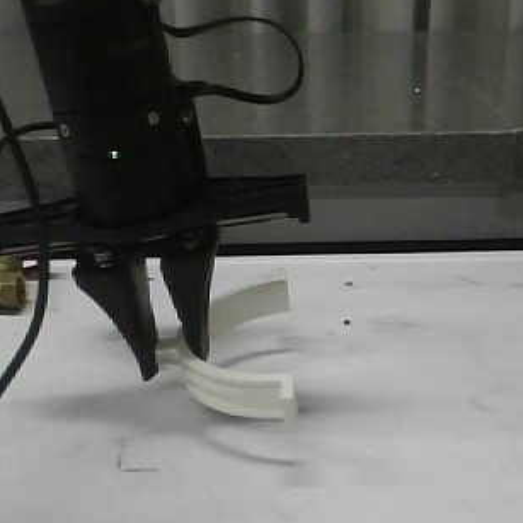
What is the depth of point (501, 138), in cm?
61.7
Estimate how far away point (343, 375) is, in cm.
48.7
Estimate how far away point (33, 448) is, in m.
0.421
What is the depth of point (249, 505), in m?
0.379
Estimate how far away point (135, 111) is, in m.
0.361
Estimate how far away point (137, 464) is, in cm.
40.7
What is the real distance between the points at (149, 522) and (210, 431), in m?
0.074
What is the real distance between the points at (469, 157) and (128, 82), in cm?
33.0
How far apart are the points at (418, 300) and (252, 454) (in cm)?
21.0
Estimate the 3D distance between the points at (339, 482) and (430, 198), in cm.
32.1
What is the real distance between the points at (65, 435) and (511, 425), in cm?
23.0
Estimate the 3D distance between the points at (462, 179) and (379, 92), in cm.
67.1
